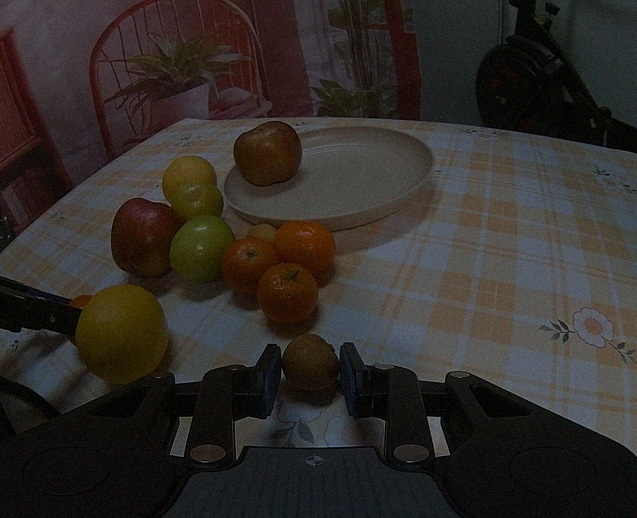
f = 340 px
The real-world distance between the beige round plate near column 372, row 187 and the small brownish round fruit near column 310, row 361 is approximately 206 mm.
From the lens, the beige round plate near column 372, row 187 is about 307 mm away.
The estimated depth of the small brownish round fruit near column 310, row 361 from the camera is 139 mm.
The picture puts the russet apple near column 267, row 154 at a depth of 306 mm.
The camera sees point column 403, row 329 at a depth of 188 mm.
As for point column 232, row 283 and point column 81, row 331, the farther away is point column 232, row 283.
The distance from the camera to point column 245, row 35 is 691 mm.
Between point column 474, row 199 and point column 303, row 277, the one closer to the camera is point column 303, row 277.
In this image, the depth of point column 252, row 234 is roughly 245 mm.
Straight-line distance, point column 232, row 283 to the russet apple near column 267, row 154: 143 mm.
